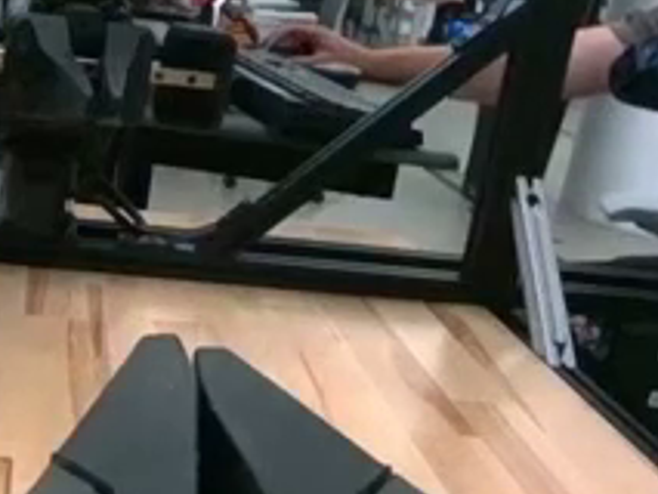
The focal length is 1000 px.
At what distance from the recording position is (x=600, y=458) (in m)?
0.491

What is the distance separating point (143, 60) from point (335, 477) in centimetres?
47.1

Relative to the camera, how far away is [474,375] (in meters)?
0.537

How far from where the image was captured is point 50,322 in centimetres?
49.0

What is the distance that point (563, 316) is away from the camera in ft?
1.944

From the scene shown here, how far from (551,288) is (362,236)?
125 millimetres

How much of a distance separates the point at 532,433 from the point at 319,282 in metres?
0.166

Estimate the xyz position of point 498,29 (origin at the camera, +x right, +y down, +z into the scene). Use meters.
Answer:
(0.109, -0.146, 0.701)

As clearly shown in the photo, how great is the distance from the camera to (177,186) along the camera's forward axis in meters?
0.708

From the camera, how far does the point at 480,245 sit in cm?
71.2

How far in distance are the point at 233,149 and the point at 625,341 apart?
0.300 m

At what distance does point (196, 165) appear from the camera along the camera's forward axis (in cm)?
75.5

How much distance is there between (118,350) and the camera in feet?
1.575

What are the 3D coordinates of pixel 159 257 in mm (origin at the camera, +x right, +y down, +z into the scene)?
(-102, 6, 589)

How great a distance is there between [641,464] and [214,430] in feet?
1.448

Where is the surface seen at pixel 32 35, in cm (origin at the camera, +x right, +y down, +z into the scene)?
(-15.4, -11.1, 50.1)

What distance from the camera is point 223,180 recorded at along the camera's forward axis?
2.427ft

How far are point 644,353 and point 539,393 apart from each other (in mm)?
229
